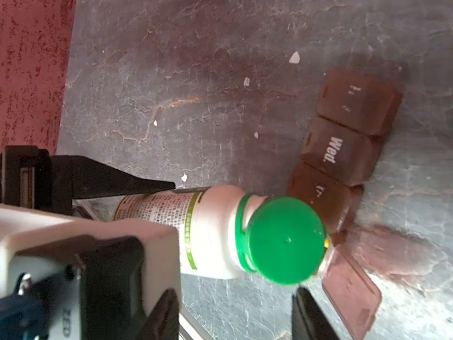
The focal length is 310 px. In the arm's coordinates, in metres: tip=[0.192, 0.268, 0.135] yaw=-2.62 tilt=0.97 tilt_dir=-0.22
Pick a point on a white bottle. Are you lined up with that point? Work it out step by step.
White bottle: at (243, 232)
Where the gripper would land if lowered vertically: (386, 244)
Offset right in the picture: about -0.043 m
Offset up in the picture: about 0.009 m
Picture right, in the arm's axes = (cos(yaw), sin(yaw)) = (cos(-2.62), sin(-2.62)) = (-0.867, -0.498)
Picture up, in the arm's axes = (-sin(yaw), cos(yaw)) = (0.498, -0.867)
Move = offset right * picture right + offset up * picture up = -0.043 * (-0.867, -0.498) + 0.009 * (0.498, -0.867) = (0.042, 0.014) m
Target = tip + move = (0.192, 0.268) + (0.042, 0.014) = (0.234, 0.282) m
Length of the move = sqrt(0.042^2 + 0.014^2) = 0.044 m
Lined up (within 0.02 m)? 0.044 >= 0.02, so no
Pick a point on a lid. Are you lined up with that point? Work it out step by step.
Lid: at (283, 230)
Where the gripper would land if lowered vertically: (386, 244)
Offset right in the picture: about -0.023 m
Offset up in the picture: about 0.012 m
Picture right, in the arm's axes = (cos(yaw), sin(yaw)) = (cos(-2.62), sin(-2.62)) = (-0.867, -0.498)
Picture up, in the arm's axes = (-sin(yaw), cos(yaw)) = (0.498, -0.867)
Move = offset right * picture right + offset up * picture up = -0.023 * (-0.867, -0.498) + 0.012 * (0.498, -0.867) = (0.026, 0.001) m
Target = tip + move = (0.192, 0.268) + (0.026, 0.001) = (0.218, 0.269) m
Length of the move = sqrt(0.026^2 + 0.001^2) = 0.026 m
Lined up (within 0.02 m)? 0.026 >= 0.02, so no
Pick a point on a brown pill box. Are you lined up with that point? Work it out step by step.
Brown pill box: at (360, 101)
Where the gripper would land if lowered vertically: (386, 244)
Offset right in the picture: about 0.000 m
Offset up in the picture: about 0.074 m
Picture right, in the arm's axes = (cos(yaw), sin(yaw)) = (cos(-2.62), sin(-2.62)) = (-0.867, -0.498)
Picture up, in the arm's axes = (-sin(yaw), cos(yaw)) = (0.498, -0.867)
Move = offset right * picture right + offset up * picture up = 0.000 * (-0.867, -0.498) + 0.074 * (0.498, -0.867) = (0.037, -0.064) m
Target = tip + move = (0.192, 0.268) + (0.037, -0.064) = (0.229, 0.204) m
Length of the move = sqrt(0.037^2 + (-0.064)^2) = 0.074 m
Lined up (within 0.02 m)? 0.074 >= 0.02, so no
